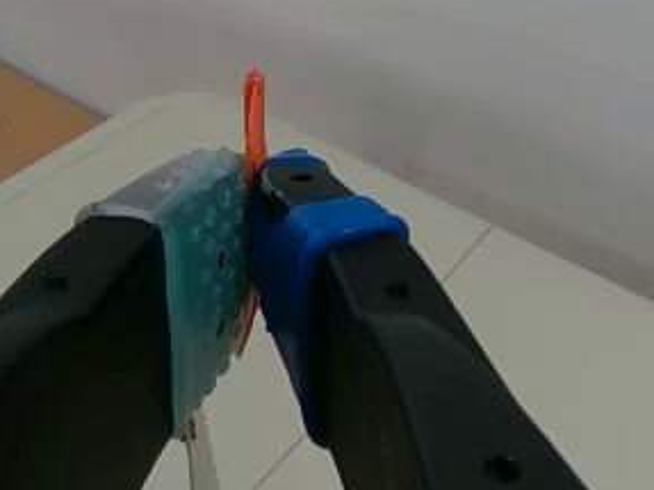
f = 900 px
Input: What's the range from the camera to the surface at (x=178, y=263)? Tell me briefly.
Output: Around 10.7 centimeters.
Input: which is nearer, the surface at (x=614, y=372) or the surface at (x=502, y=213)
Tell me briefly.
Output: The surface at (x=614, y=372), it seems.
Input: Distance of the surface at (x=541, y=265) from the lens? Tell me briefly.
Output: Around 55.5 centimeters.
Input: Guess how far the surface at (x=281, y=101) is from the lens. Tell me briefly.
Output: Roughly 82.6 centimeters.
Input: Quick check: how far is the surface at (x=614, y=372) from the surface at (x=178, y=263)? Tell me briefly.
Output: I get 43.5 centimeters.
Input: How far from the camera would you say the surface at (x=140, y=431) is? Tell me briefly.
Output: It's 10.1 centimeters away.
